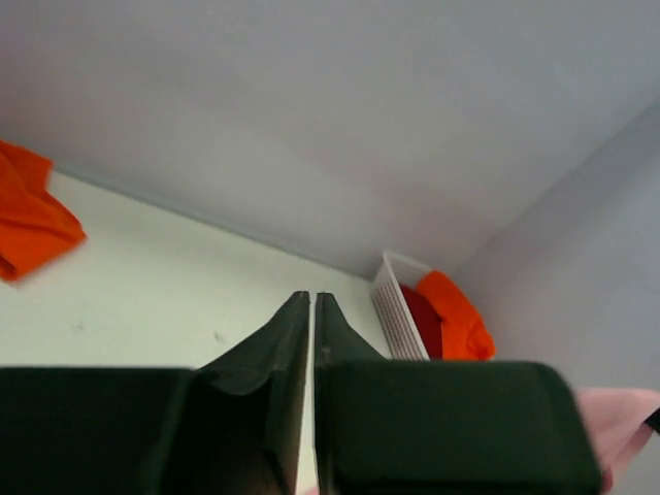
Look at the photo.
Work out which of point (495,42) and point (275,220) is closer to the camera. point (495,42)
i need the depth for point (285,40)
I need it in metres. Number only. 0.614
In this picture, how far from the camera is point (97,23) (metres)? Number only. 0.547
Depth reading at point (536,91) (metres)? Number only. 0.772
